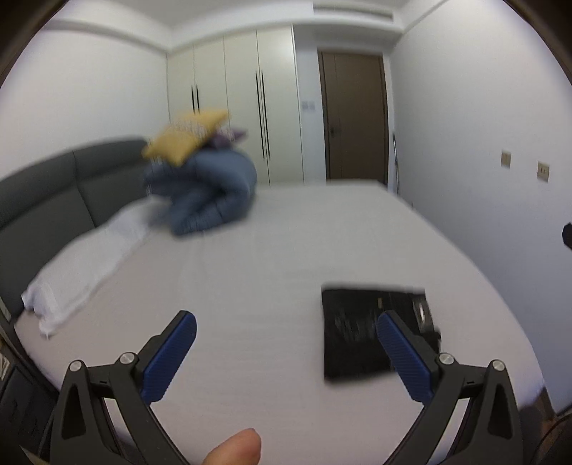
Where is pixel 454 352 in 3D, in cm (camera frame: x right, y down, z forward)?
(35.9, 22.3, 32.6)

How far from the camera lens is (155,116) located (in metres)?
1.981

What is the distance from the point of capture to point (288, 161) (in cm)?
291.7

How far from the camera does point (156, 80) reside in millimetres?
1799

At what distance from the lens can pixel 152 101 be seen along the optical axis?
6.090 feet

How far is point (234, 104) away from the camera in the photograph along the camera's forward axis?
2.375m

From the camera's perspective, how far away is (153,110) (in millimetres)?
1915

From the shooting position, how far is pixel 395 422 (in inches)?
9.99

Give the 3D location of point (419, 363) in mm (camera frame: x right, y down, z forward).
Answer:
(59, 51, 74)

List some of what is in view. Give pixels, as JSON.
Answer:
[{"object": "bed", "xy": [272, 250]}]

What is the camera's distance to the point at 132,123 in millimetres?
1637
